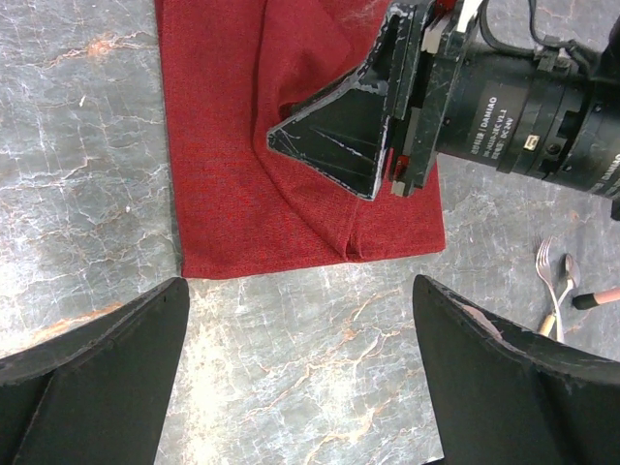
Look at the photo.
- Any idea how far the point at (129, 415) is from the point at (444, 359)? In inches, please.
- approximately 3 in
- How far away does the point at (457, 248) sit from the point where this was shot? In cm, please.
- approximately 44 cm
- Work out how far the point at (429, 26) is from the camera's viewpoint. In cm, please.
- approximately 17 cm
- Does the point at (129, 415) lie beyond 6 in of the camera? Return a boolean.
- false
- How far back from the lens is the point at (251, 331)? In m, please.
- approximately 0.32 m
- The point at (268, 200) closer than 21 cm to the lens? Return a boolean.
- false
